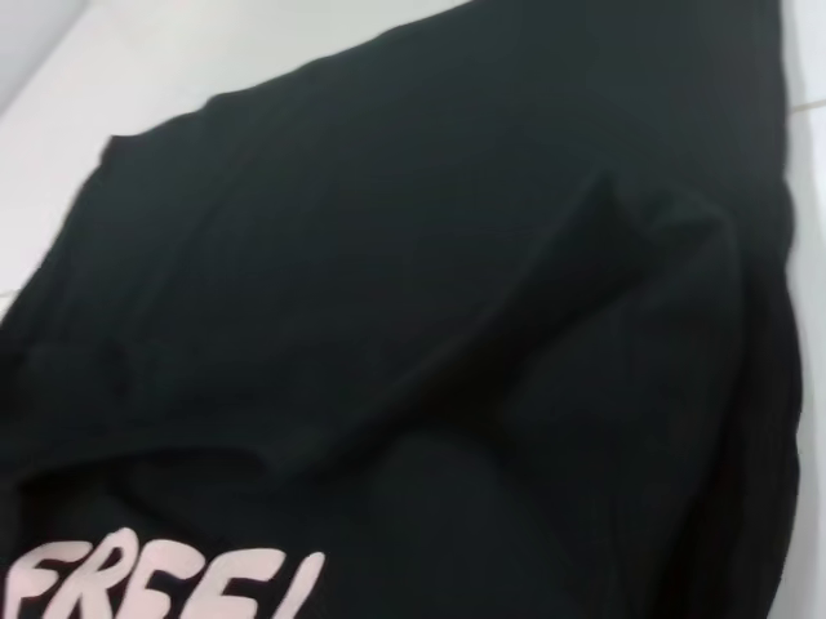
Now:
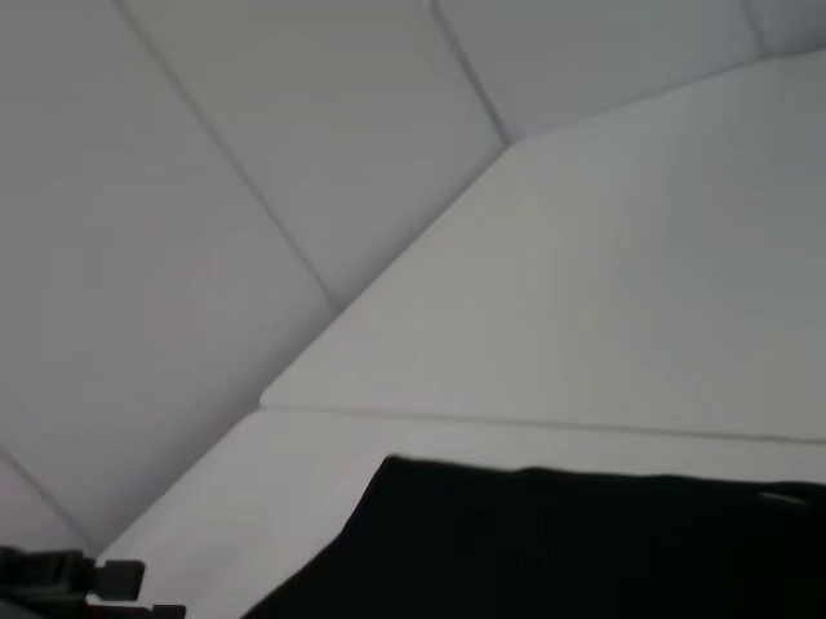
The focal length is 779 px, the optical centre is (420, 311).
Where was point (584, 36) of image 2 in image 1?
out of view
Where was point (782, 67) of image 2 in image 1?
out of view
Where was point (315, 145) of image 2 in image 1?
out of view
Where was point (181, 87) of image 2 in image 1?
out of view
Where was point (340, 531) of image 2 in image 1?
out of view
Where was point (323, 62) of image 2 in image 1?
out of view
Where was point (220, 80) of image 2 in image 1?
out of view
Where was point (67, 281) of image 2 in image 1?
out of view
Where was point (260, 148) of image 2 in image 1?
out of view
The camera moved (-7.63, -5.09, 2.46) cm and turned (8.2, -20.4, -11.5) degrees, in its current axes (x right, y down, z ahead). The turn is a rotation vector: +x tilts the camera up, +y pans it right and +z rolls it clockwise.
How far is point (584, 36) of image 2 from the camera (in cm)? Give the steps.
In image 1: out of view, so can't triangulate
Depth by eye ~ 96.1 cm
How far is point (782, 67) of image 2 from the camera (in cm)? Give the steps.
In image 1: out of view, so can't triangulate
Depth by eye ~ 81.8 cm
